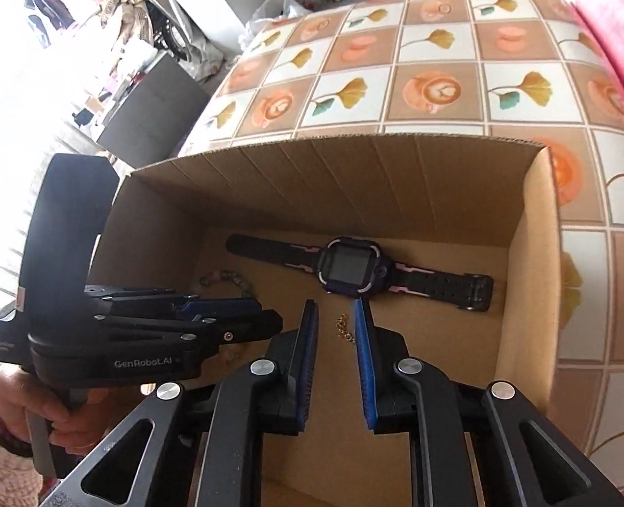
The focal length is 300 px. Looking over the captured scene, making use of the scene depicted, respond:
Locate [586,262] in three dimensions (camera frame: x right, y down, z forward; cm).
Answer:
(17.4, 0.9, 13.2)

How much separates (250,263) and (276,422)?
192mm

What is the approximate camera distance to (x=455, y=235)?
172mm

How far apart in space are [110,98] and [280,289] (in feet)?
5.25

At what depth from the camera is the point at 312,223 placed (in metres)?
0.22

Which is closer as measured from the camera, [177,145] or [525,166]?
[525,166]

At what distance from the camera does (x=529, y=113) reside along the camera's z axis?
181 millimetres

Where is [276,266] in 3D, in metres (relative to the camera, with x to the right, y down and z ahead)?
(-0.029, 0.010, 0.239)

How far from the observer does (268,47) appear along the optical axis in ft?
1.33

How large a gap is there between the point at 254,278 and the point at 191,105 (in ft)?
4.75

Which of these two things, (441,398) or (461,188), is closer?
(441,398)

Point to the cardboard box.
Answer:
[530, 257]

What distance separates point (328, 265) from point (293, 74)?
10.78 inches

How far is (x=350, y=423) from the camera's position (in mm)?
172

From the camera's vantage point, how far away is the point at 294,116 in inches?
11.75

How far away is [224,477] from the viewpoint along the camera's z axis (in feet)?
0.15

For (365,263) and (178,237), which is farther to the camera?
(178,237)

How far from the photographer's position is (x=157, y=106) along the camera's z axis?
118.4 centimetres
